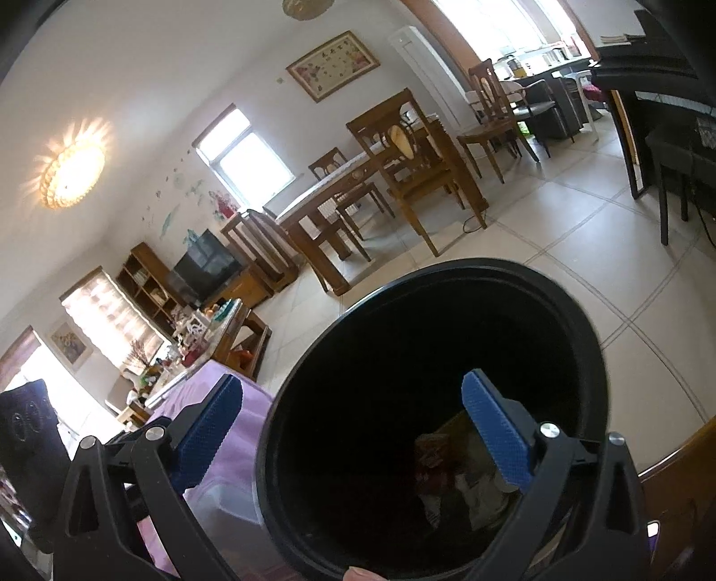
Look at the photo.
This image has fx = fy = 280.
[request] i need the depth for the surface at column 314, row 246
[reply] 2.05 m
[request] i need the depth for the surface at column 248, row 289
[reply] 3.40 m
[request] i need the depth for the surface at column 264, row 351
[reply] 2.37 m
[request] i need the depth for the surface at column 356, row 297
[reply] 2.00 m
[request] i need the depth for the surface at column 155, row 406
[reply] 2.11 m
